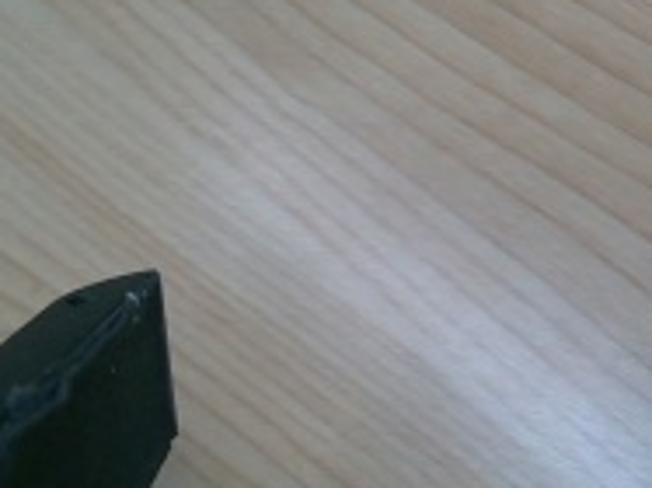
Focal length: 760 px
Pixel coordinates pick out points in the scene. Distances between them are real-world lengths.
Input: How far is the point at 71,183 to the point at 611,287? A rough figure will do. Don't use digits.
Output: Eleven centimetres.
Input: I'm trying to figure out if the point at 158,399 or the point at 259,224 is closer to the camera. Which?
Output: The point at 158,399.
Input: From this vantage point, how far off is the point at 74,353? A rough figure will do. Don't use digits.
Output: Eight centimetres.
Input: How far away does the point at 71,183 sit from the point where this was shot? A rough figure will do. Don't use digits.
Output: Sixteen centimetres.
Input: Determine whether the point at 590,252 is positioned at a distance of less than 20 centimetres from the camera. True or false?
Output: True.
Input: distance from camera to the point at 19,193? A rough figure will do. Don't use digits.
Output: Sixteen centimetres.
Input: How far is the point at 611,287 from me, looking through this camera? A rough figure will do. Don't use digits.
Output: Thirteen centimetres.
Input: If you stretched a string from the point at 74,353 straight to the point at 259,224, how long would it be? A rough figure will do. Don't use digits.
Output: Seven centimetres.
